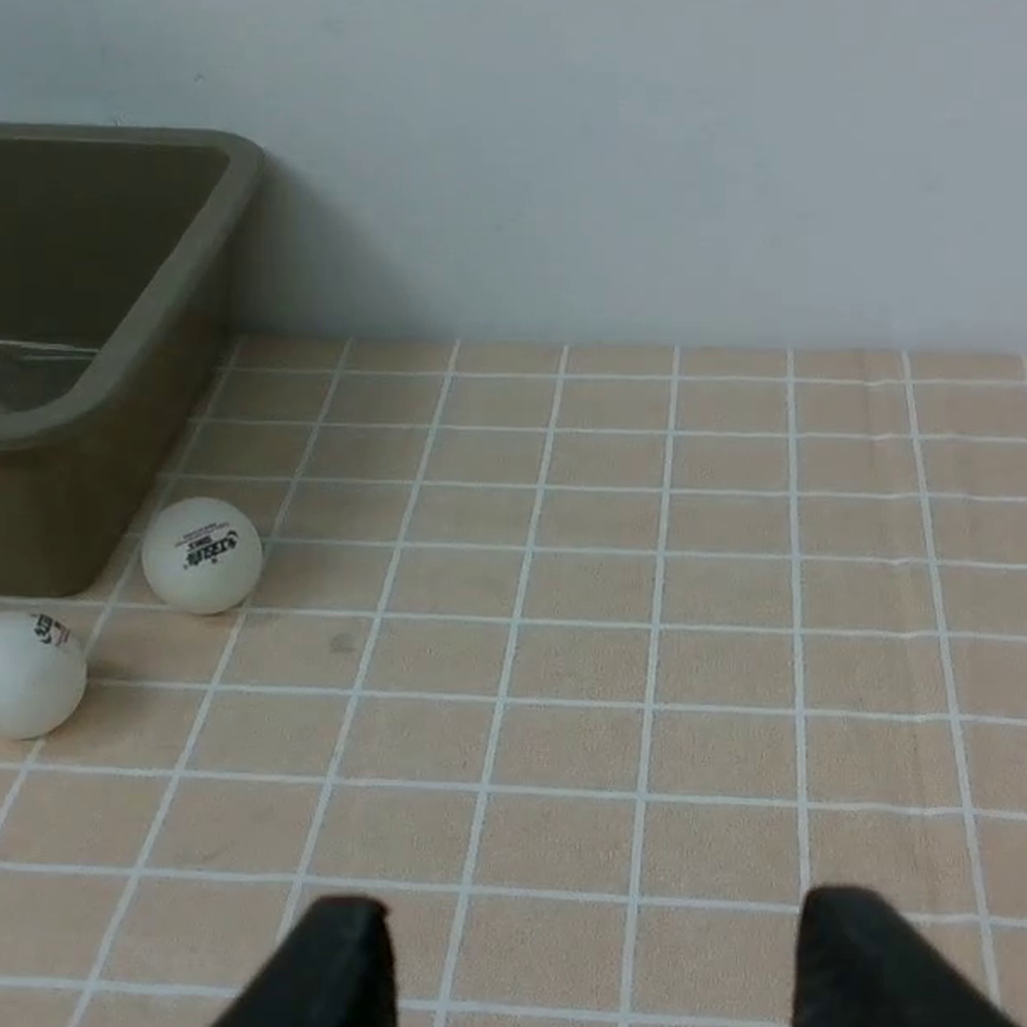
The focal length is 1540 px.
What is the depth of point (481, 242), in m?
0.647
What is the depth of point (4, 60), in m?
0.620
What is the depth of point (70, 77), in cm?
62.1
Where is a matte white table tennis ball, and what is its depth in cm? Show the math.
Pixel: (203, 556)
Endpoints: (142, 556), (263, 556)
Size in the image = 263 − 142 = 121 px
Actual size ≈ 3.9 cm
Depth = focal length × actual size ÷ size in the image = 1540 × 3.9 ÷ 121 = 49.6 cm
